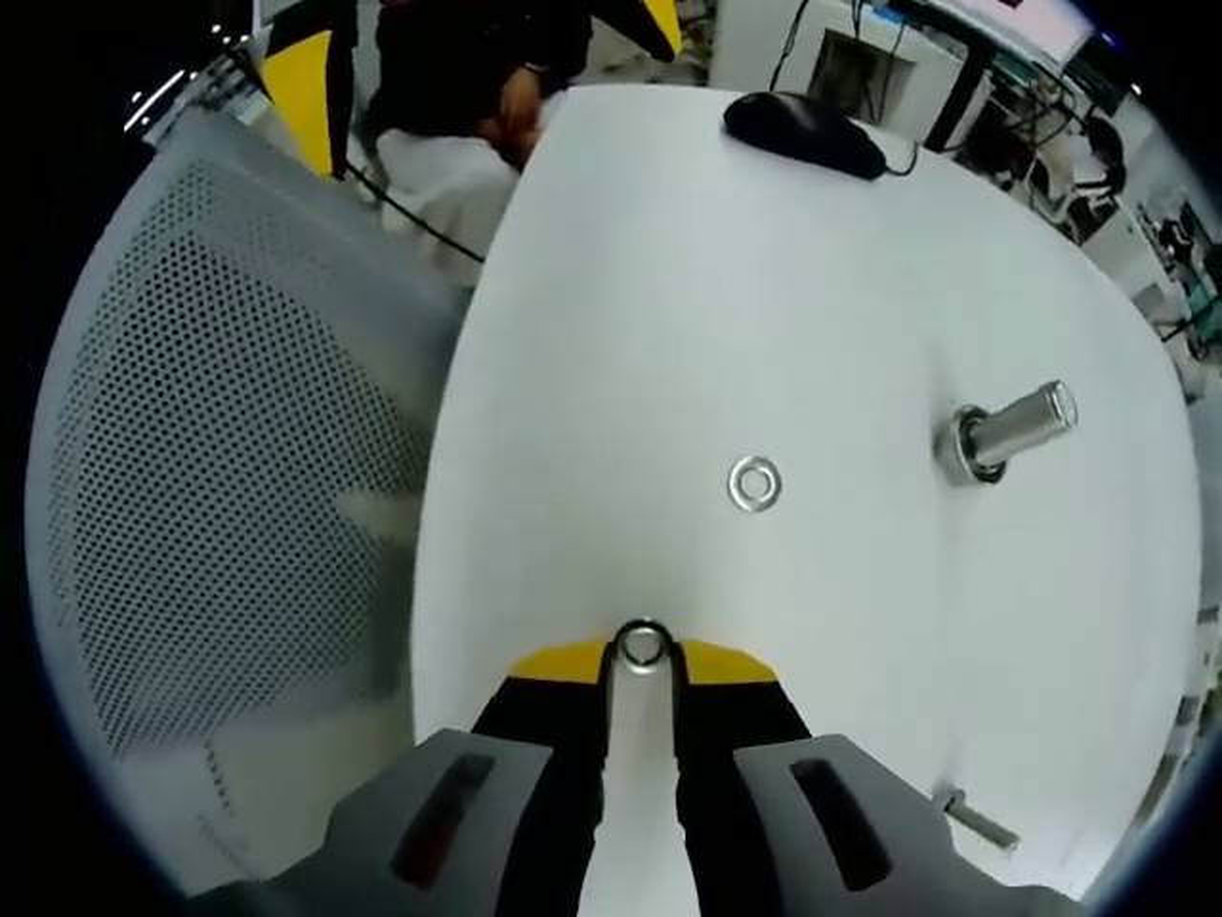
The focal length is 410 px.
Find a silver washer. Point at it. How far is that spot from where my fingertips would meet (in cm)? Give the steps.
Where the fingertips would meet: at (637, 653), depth ≈ 12.5 cm
Silver washer: at (753, 486), depth ≈ 13.6 cm
Forward = object depth − fingertip depth = 13.6 − 12.5 = 1.1 cm
Right of the fingertips ≈ 4.0 cm
Down from the fingertips ≈ -5.5 cm
Total distance = √(forward² + right² + down²) = √(1.1² + 4.0² + (-5.5)²) = 6.9 cm
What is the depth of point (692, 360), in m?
0.148
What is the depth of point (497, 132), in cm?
53.9
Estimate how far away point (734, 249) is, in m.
0.161
